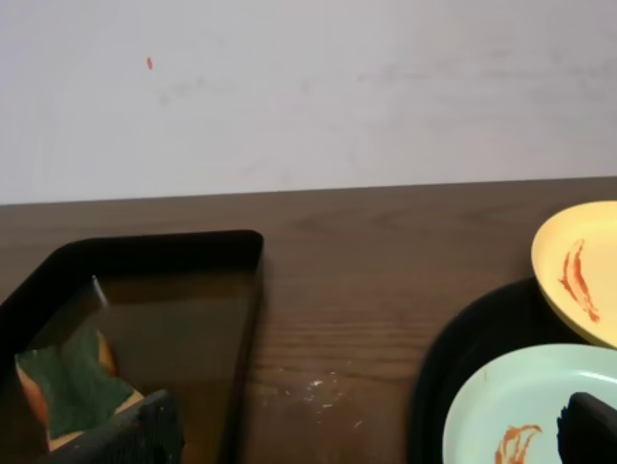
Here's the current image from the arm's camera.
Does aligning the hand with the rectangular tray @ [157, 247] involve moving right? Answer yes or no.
No.

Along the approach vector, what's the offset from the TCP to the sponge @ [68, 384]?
152mm.

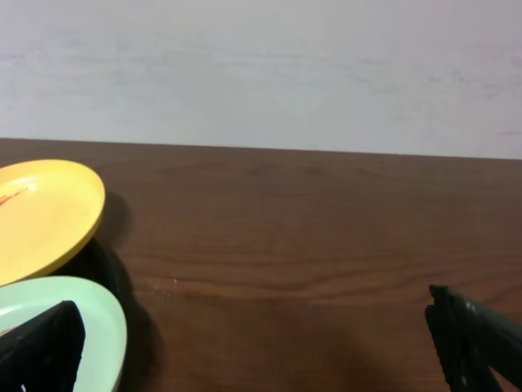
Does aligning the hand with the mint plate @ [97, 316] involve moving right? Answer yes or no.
No.

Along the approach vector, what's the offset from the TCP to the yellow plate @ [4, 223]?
244mm.

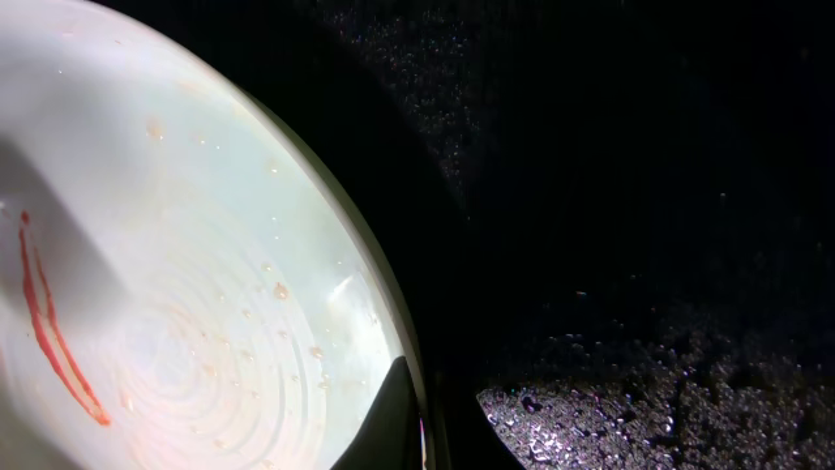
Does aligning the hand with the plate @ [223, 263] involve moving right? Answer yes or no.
No.

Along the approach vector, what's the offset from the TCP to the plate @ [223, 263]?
26mm.

